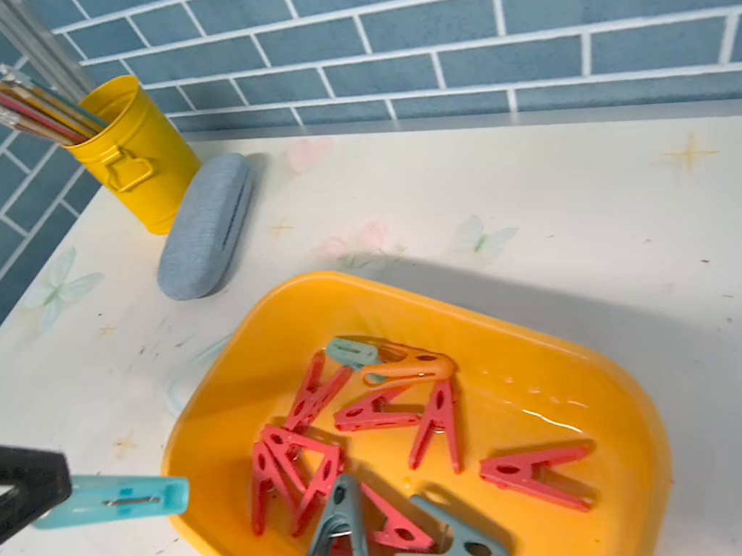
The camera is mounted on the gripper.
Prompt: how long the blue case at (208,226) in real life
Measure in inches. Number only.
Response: 6.0

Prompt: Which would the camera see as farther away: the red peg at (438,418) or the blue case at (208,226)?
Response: blue case

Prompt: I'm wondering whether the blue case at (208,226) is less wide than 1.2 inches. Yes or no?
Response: no

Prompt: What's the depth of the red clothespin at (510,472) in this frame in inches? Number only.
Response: 10.7

